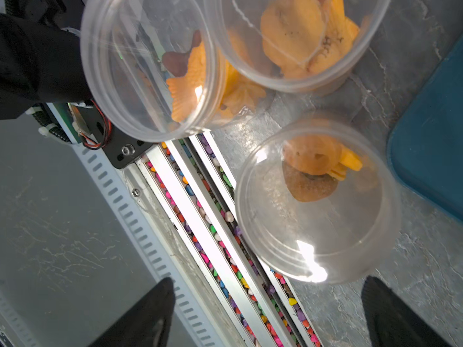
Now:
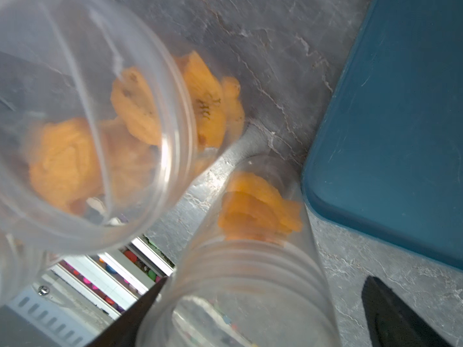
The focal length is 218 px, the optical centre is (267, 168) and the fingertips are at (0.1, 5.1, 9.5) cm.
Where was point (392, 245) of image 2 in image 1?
out of view
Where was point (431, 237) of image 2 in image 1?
out of view
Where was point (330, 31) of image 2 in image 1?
out of view
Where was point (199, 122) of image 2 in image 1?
[316, 57]
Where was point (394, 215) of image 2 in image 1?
out of view
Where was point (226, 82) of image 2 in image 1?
[352, 24]
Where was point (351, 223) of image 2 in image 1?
[427, 195]
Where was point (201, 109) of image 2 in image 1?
[323, 45]
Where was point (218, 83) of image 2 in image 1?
[346, 22]
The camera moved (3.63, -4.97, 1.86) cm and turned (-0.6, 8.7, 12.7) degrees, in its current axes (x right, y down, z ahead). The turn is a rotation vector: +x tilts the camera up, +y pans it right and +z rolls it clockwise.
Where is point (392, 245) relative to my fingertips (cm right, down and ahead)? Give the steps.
Match in image 1: out of view, so can't triangulate
Depth by eye ≈ 18.3 cm
Right of the camera ≈ 10.5 cm
Down from the camera ≈ 6.1 cm
Offset = (right, down, depth) - fingertips = (10.5, 6.1, 18.3) - (0.1, 5.1, 9.5) = (10.4, 1.0, 8.8) cm
Between the fingers? no
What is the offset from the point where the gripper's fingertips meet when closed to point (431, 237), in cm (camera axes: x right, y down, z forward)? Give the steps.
Match in image 1: out of view, so can't triangulate
Depth by eye ≈ 19.0 cm
Right of the camera ≈ 14.3 cm
Down from the camera ≈ 5.6 cm
Offset = (right, down, depth) - fingertips = (14.3, 5.6, 19.0) - (0.1, 5.1, 9.5) = (14.2, 0.5, 9.5) cm
Between the fingers? no
